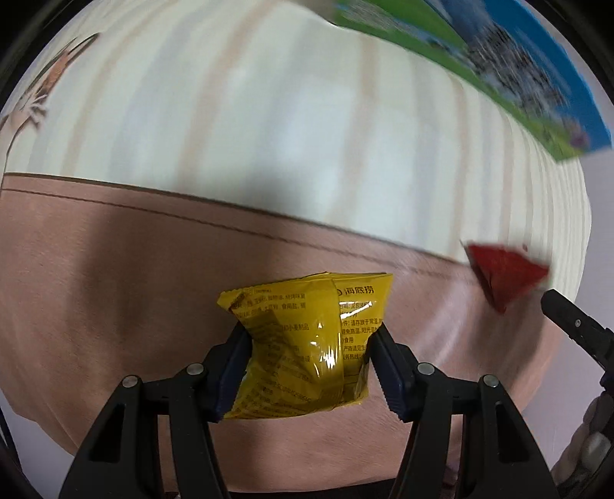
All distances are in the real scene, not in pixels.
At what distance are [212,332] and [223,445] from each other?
0.082 meters

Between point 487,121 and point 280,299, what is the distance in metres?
0.202

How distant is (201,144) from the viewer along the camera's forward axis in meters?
0.097

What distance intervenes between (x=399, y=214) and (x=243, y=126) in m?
0.092

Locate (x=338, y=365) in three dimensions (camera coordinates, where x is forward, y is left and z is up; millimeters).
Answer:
(87, -11, -42)

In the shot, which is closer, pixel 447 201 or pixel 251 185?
pixel 251 185

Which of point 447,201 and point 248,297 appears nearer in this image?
point 248,297

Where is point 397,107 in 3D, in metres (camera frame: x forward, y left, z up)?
(0.113, -0.053, 0.092)

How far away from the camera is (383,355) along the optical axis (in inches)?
3.23

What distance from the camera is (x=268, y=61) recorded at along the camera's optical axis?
98 mm

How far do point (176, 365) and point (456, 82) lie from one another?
0.267m

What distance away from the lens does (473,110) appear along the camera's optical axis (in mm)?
121

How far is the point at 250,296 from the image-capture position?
0.095m

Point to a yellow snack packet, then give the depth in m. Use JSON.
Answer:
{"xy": [307, 346], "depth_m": 0.085}

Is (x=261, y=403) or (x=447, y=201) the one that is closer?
(x=261, y=403)

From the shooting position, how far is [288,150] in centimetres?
10.5

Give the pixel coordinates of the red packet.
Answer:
(503,276)

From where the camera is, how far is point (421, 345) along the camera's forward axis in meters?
0.129

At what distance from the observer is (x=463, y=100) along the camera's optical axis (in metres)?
0.118
